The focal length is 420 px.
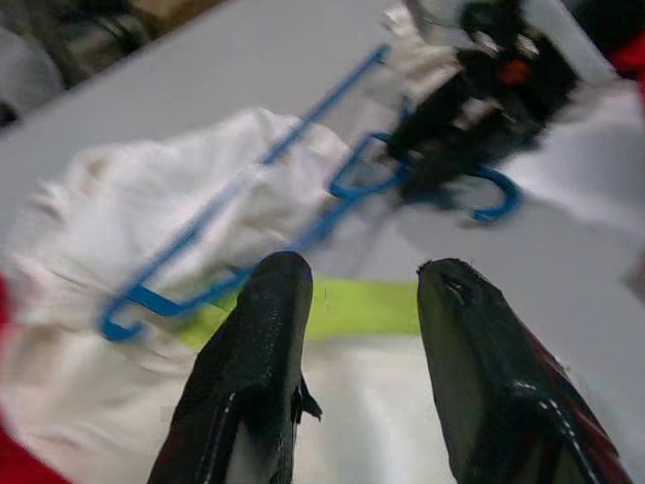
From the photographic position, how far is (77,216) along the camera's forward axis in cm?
23.4

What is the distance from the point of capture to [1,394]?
18.8 centimetres

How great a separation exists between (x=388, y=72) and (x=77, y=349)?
315 mm

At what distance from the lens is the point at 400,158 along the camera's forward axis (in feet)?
0.93

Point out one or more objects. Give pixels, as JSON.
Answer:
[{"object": "hanger", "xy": [202, 226]}]

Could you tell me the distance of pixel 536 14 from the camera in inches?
7.45

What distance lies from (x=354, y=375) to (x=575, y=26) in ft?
0.60

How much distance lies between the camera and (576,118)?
276mm

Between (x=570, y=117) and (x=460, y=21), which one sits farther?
(x=570, y=117)

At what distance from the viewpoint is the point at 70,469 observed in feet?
0.54

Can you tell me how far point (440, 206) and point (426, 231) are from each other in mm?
21

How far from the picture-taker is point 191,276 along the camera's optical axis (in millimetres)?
237

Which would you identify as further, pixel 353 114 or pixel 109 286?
pixel 353 114

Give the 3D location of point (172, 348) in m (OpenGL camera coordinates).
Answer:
(-0.078, -0.056, -0.217)

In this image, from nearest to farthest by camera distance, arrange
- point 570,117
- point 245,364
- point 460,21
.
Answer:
point 245,364
point 460,21
point 570,117

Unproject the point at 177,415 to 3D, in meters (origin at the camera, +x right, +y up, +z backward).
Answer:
(-0.022, -0.026, -0.062)

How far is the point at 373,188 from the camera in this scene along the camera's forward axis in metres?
0.28

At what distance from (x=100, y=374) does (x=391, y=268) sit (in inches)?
6.49
